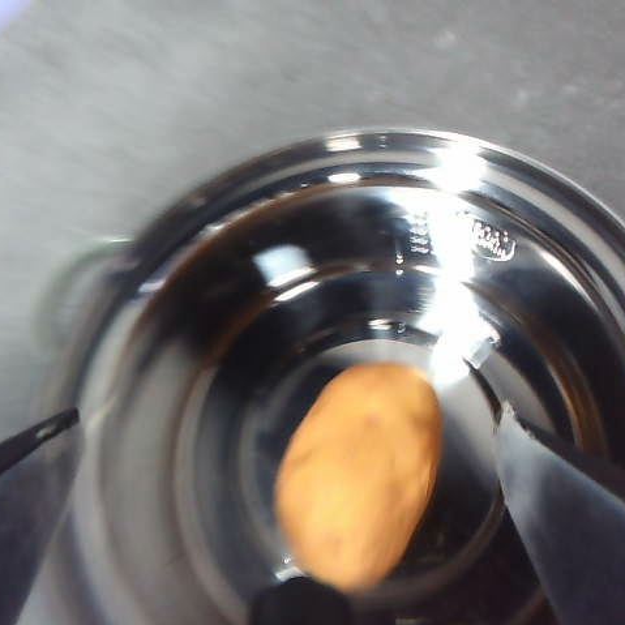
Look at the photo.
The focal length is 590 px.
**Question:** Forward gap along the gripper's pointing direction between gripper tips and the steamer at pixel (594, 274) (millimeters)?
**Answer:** Around 81 mm forward.

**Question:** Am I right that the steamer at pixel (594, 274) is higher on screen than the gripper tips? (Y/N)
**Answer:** Y.

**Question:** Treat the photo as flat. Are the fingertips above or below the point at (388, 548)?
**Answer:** In the photo, the fingertips are above the point at (388, 548).

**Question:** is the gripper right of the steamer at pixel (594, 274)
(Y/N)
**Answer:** N.

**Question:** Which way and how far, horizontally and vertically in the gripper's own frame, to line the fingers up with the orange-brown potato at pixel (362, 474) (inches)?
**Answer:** Move the gripper 1.1 in to the right and 2.7 in down.

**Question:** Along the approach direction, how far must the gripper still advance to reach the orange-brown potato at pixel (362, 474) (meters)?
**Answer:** About 0.073 m along the axis.

